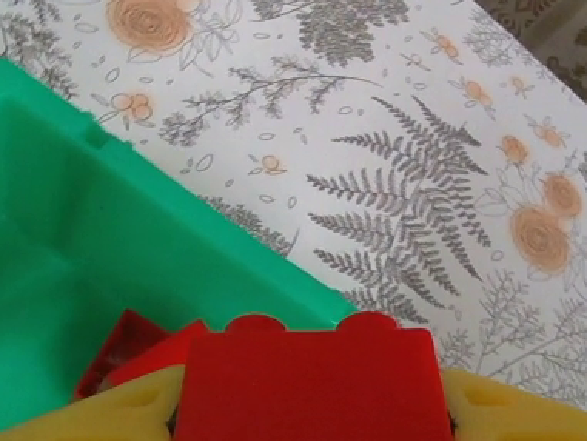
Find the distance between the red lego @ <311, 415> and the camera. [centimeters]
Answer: 7.3 centimeters
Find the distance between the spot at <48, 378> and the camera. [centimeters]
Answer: 20.5 centimeters
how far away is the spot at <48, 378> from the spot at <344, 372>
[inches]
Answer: 6.3 inches
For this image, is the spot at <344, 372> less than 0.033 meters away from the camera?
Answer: nope
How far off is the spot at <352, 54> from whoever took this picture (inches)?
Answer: 13.2 inches
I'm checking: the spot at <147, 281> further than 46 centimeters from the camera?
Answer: nope
